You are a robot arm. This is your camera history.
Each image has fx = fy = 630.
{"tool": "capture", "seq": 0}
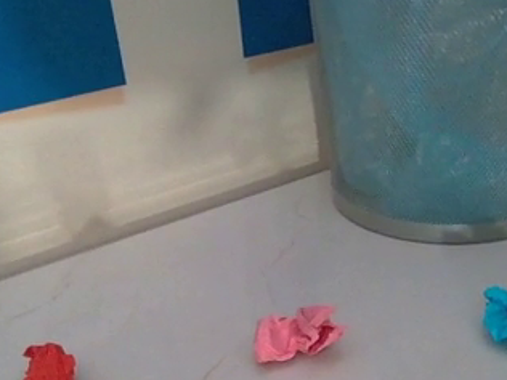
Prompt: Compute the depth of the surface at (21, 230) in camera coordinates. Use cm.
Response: Looks like 57.1 cm.

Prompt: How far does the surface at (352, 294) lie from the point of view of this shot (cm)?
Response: Depth: 45.8 cm.

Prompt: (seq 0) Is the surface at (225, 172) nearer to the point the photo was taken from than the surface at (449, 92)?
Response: no

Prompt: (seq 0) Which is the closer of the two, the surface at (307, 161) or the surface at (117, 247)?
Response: Looks like the surface at (117, 247).

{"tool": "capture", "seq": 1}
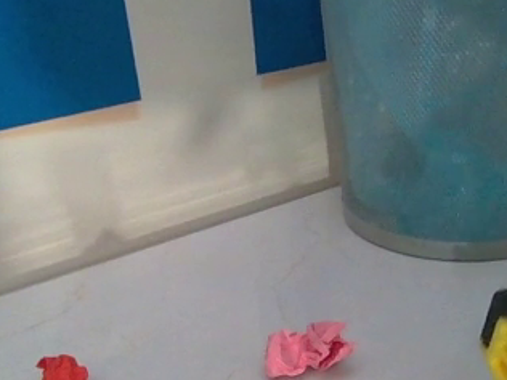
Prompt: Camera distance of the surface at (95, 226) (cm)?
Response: Maybe 60.3 cm.

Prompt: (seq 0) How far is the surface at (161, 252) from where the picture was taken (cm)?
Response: Estimated at 55.0 cm.

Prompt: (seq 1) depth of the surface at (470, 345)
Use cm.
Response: Looks like 40.7 cm.

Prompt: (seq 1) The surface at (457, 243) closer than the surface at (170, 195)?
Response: yes

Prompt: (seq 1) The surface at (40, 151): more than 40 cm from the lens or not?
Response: yes

